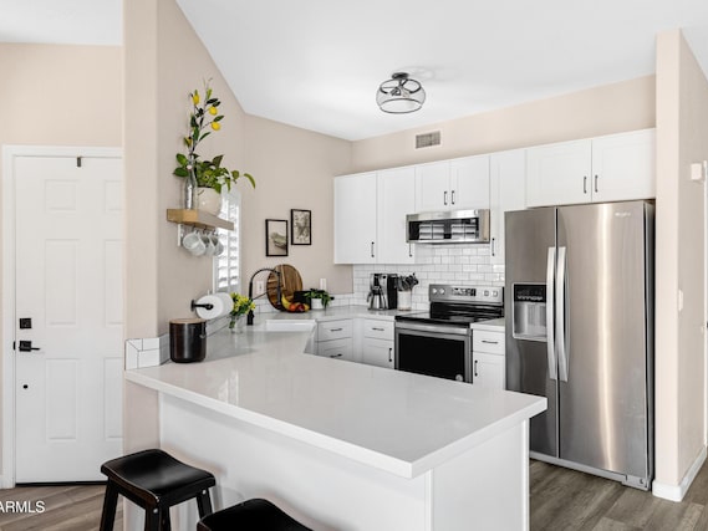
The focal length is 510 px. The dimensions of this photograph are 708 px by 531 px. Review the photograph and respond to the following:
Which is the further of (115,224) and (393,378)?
(115,224)

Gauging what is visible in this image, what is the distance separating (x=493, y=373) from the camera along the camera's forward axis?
380cm

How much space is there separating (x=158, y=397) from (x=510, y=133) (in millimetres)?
3512

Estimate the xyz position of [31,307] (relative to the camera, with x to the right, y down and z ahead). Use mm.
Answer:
(-2065, 271, 3282)

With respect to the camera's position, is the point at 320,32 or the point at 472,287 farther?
the point at 472,287

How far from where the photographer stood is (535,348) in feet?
11.6

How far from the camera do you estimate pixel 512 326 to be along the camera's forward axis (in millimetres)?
3672

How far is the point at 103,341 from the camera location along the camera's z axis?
3.34m

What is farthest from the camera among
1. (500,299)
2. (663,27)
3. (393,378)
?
(500,299)

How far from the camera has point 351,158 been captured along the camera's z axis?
5.67 m

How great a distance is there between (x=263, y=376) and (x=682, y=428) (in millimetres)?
2615

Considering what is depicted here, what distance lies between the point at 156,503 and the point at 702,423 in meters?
3.70

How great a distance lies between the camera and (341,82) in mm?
3852

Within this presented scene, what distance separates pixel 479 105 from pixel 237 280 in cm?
254

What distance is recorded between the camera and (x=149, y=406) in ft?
7.51

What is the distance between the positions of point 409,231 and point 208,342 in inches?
90.7

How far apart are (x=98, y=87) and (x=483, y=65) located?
8.44 ft

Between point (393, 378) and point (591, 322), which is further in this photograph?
point (591, 322)

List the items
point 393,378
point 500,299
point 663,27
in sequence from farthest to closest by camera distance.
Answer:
1. point 500,299
2. point 663,27
3. point 393,378

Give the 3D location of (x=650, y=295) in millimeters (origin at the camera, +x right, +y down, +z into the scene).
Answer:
(1794, 181, 3097)

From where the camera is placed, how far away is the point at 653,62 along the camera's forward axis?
11.3 feet

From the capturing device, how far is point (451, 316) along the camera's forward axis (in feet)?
14.8

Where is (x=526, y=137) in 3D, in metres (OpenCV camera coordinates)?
(1.46, -1.08, 4.31)
